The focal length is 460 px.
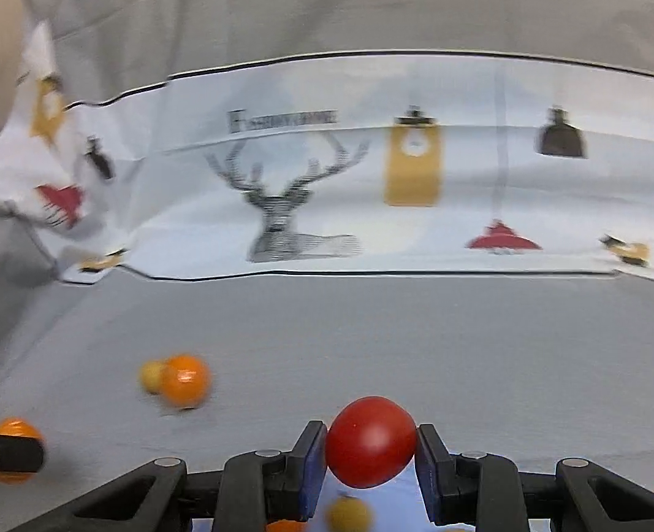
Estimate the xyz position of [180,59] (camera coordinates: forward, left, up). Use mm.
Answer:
(508, 184, 259)

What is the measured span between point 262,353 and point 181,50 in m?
0.39

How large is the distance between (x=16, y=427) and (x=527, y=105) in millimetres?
548

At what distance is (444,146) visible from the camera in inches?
19.45

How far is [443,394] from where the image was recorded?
1.032 ft

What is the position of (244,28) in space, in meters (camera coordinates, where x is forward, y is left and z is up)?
(0.487, 0.102, 0.283)

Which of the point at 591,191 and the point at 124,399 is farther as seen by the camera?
the point at 591,191

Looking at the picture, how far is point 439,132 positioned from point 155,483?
1.592ft

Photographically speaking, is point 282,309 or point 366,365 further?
point 282,309

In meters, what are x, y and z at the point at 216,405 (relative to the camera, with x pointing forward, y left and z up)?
(0.330, 0.085, -0.103)

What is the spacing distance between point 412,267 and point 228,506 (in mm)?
392

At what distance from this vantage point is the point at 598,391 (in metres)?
0.29

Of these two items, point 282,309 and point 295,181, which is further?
point 295,181

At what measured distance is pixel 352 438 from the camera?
0.419 feet

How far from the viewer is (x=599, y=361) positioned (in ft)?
1.03

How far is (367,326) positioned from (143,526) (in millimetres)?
328

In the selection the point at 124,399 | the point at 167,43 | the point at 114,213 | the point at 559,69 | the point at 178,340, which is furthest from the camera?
the point at 114,213

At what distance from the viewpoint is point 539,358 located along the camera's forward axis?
0.33 meters

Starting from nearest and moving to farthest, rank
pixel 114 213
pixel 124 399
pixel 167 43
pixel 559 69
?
pixel 124 399, pixel 559 69, pixel 167 43, pixel 114 213

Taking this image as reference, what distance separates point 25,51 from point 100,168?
19.3 centimetres

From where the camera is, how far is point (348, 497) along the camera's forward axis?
0.24 m

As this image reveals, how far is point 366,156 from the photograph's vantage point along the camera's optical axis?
1.698 ft

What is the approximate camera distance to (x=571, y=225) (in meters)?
0.47
